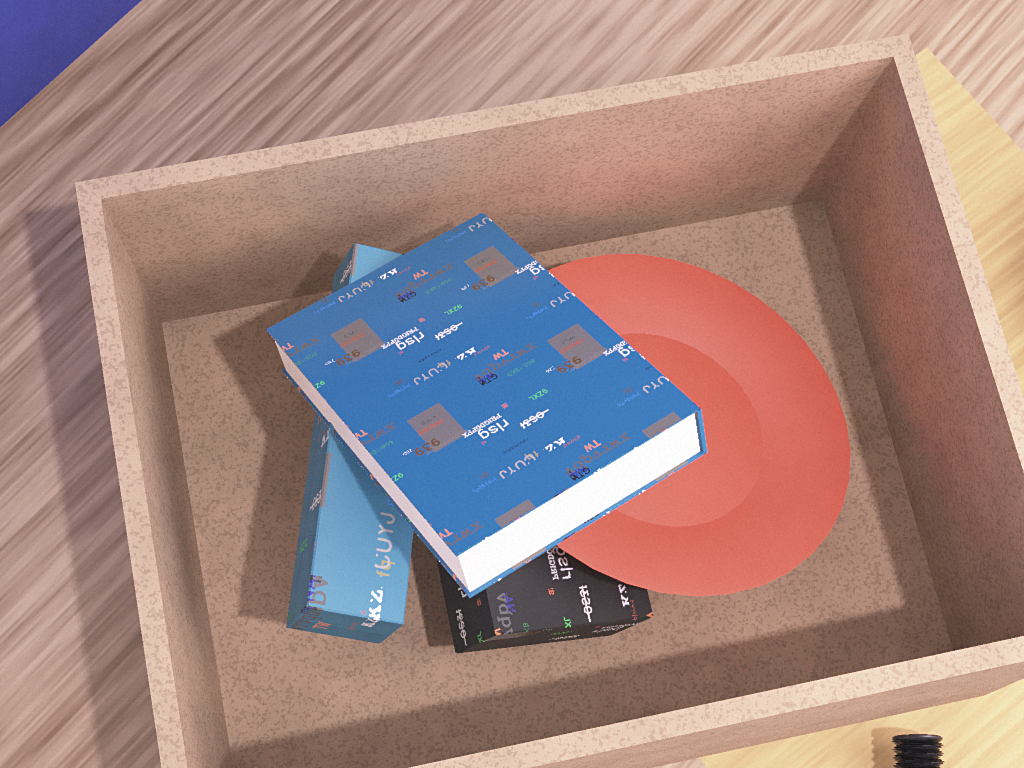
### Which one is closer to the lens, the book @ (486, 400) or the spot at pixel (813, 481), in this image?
Pretty sure it's the book @ (486, 400).

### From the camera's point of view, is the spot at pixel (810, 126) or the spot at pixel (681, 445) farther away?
The spot at pixel (810, 126) is further.

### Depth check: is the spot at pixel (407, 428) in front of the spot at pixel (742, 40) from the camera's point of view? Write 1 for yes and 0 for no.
1

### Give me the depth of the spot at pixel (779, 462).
Roughly 87.7cm.

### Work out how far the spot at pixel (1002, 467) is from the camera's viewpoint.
77.0cm.

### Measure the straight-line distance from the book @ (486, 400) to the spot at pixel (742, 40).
About 36.8cm.

